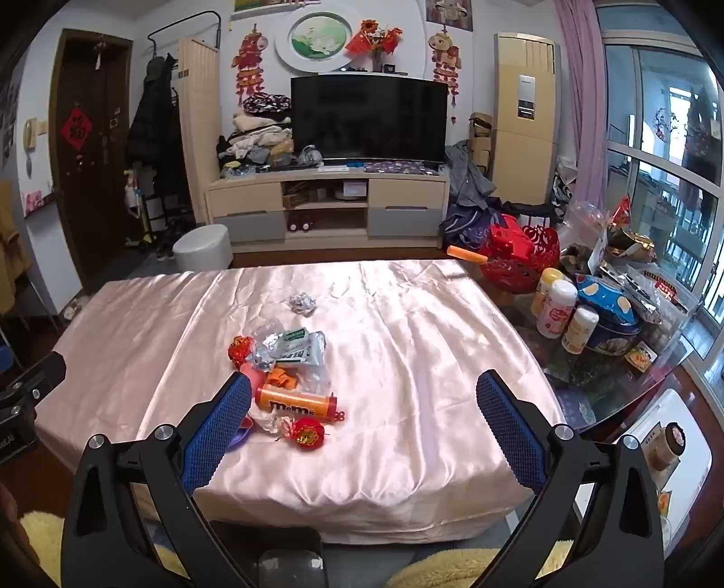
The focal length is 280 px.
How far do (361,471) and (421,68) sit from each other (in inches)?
90.36

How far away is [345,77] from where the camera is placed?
1434mm

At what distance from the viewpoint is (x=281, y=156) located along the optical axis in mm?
1598

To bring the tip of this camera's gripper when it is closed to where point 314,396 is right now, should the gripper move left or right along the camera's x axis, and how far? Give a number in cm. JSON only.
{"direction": "left", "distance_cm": 5.6}

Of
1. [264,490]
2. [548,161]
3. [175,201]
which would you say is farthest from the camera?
[175,201]

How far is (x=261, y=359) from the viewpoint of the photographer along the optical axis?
34.3 centimetres

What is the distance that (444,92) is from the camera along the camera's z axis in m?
1.52

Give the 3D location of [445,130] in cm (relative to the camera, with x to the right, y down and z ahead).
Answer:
(64.2, -127.0, 176.9)

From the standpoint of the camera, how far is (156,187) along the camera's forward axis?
1608mm

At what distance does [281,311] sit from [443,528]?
478 millimetres

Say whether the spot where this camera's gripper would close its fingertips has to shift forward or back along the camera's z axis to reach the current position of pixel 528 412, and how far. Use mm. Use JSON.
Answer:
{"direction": "back", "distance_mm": 55}

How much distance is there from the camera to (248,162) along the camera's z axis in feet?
5.11

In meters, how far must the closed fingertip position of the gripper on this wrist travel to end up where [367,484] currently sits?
0.20

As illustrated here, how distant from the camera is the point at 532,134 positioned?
1.36 metres

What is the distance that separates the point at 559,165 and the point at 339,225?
64.71 inches

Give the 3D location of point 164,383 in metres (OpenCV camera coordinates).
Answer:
(-0.304, 0.132, 0.339)

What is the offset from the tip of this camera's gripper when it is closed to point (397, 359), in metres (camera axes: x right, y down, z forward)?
(0.054, 0.055, 0.279)

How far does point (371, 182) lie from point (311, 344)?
1352 millimetres

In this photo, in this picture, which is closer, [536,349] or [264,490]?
[264,490]

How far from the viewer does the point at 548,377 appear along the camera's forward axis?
389 mm

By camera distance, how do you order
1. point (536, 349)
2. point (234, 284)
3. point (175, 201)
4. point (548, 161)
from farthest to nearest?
1. point (175, 201)
2. point (548, 161)
3. point (234, 284)
4. point (536, 349)

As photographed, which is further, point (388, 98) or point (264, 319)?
point (388, 98)

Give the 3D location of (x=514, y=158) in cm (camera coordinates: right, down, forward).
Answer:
(103.8, -94.4, 151.3)

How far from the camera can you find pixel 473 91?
1585 millimetres

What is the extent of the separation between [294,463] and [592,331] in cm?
51.3

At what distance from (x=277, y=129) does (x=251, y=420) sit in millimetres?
1781

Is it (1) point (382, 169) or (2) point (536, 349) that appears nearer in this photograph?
(2) point (536, 349)
